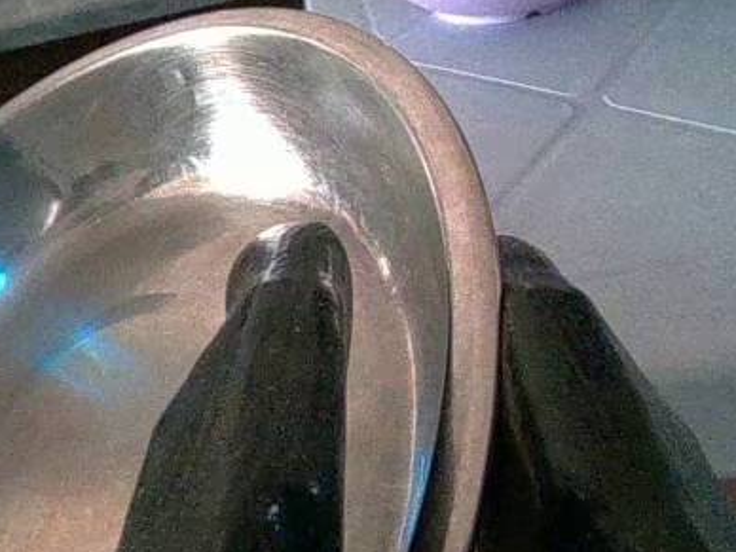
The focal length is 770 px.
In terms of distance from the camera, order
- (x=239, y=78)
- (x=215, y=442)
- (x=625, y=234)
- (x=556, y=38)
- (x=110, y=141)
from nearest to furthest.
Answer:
(x=215, y=442)
(x=239, y=78)
(x=110, y=141)
(x=625, y=234)
(x=556, y=38)

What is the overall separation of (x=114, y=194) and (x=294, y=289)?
0.117m

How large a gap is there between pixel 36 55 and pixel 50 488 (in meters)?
0.435

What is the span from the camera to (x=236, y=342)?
0.074 meters

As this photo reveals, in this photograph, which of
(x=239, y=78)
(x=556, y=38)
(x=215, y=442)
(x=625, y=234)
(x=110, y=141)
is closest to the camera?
(x=215, y=442)

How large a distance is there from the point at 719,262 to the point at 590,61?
0.123m

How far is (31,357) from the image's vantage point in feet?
0.582

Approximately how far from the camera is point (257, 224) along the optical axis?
6.49 inches

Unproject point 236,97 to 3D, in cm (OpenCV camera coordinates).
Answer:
(-2.7, -3.7, 15.5)

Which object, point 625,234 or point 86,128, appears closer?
point 86,128

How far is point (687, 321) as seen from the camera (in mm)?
178

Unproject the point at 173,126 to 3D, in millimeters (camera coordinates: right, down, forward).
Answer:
(-44, -34, 168)

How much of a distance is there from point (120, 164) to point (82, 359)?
4.6 centimetres

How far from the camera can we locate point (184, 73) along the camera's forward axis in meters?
0.158

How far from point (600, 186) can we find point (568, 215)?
0.017 m

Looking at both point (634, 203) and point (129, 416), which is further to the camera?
point (634, 203)

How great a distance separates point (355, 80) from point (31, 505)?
0.107 m

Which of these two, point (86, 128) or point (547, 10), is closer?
point (86, 128)

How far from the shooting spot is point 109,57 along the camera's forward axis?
0.535 ft

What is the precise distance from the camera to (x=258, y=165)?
0.162m

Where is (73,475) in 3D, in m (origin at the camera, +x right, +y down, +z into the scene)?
(-0.059, 0.040, 0.154)

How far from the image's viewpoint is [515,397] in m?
0.071

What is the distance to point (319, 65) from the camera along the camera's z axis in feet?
0.422
